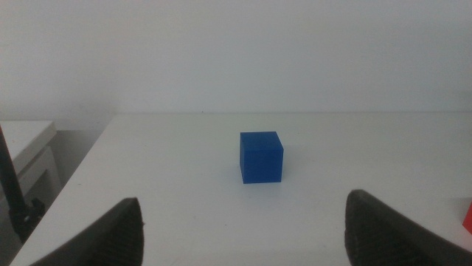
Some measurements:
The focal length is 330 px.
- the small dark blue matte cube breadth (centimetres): 5.4
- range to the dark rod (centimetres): 45.1
